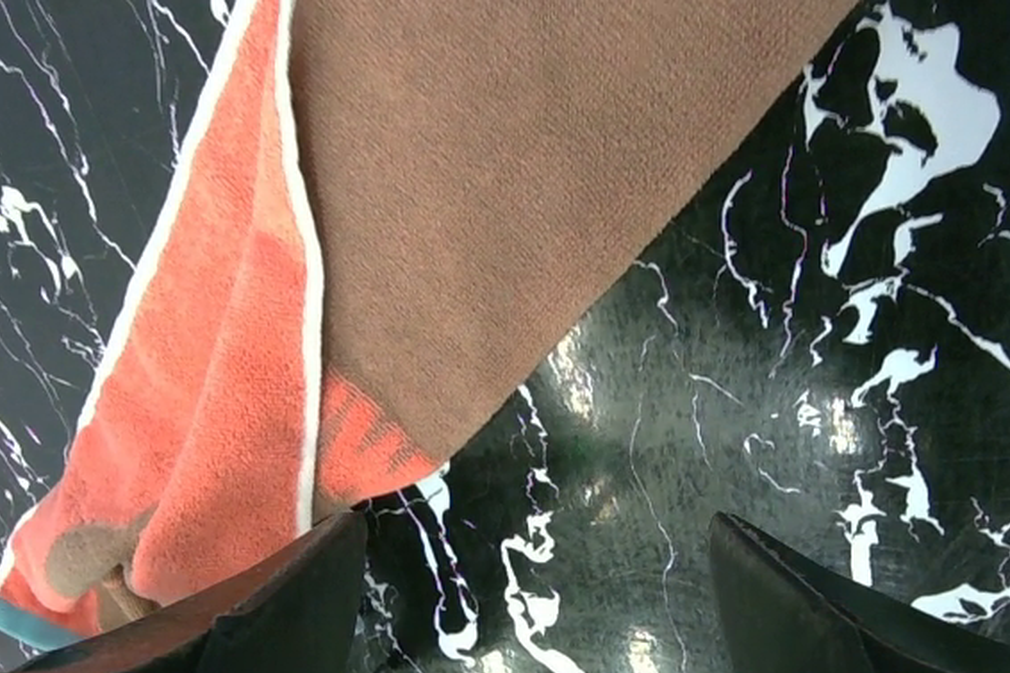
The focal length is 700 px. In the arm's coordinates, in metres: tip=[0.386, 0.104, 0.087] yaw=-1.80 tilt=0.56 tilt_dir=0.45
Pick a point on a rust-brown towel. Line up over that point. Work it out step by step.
Rust-brown towel: pixel (334, 313)
Going straight down, the gripper lands at: (628, 398)
Offset right in the picture ≈ -0.098 m
Offset up in the picture ≈ 0.019 m
Picture right, in the arm's axes = (cos(yaw), sin(yaw)) = (cos(-1.80), sin(-1.80)) = (-0.227, -0.974)
Picture up, in the arm's axes = (-sin(yaw), cos(yaw)) = (0.974, -0.227)
Move = offset right * picture right + offset up * picture up = -0.098 * (-0.227, -0.974) + 0.019 * (0.974, -0.227) = (0.041, 0.091) m
New position = tip + move = (0.386, 0.104) + (0.041, 0.091) = (0.427, 0.195) m
Length of the move = sqrt(0.041^2 + 0.091^2) = 0.100 m
Lined up to begin with (within 0.02 m)? 0.100 >= 0.02, so no
